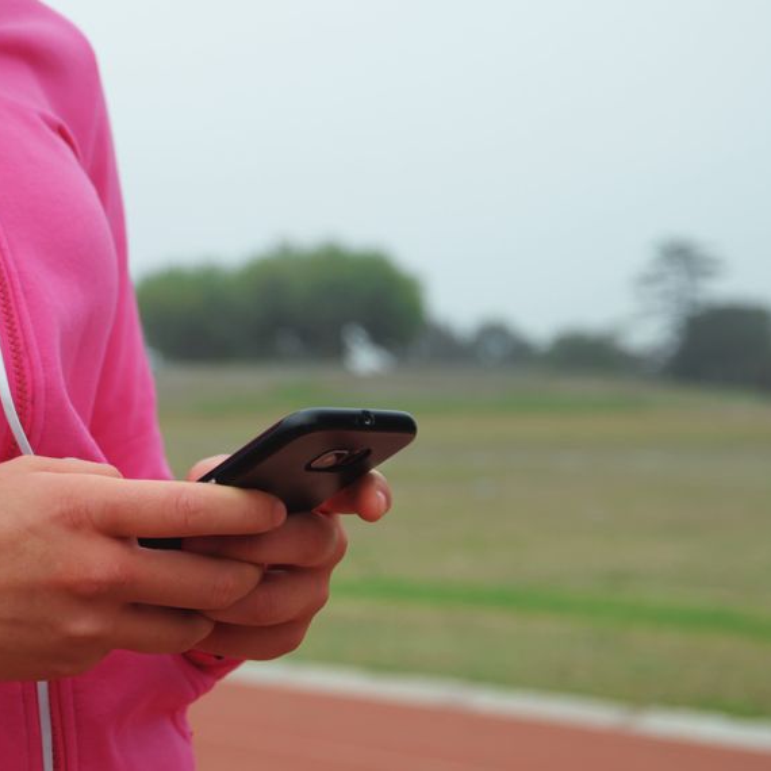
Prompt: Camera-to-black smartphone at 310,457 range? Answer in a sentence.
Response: The z-distance from the camera to the black smartphone at 310,457 is 0.691 m.

